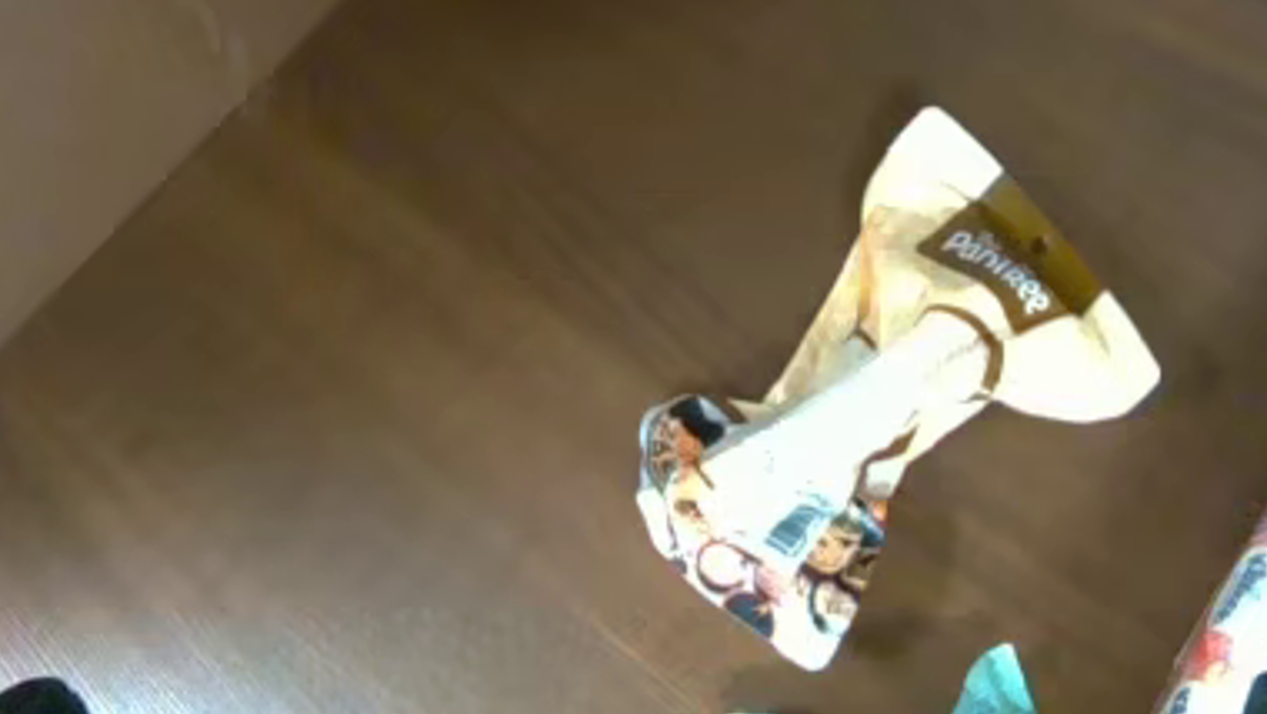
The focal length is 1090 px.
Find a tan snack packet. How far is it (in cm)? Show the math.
Position in the image: (971, 318)
Endpoints: (696, 589), (1054, 231)
Apparent size = sqrt((1054 - 696)^2 + (589 - 231)^2) = 506 px
Actual size: about 20.9 cm
Depth = focal length * actual size / apparent size = 1090 * 20.9 / 506 = 45.0 cm
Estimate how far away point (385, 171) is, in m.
0.559
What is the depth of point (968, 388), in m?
0.430
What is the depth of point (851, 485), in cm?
42.6
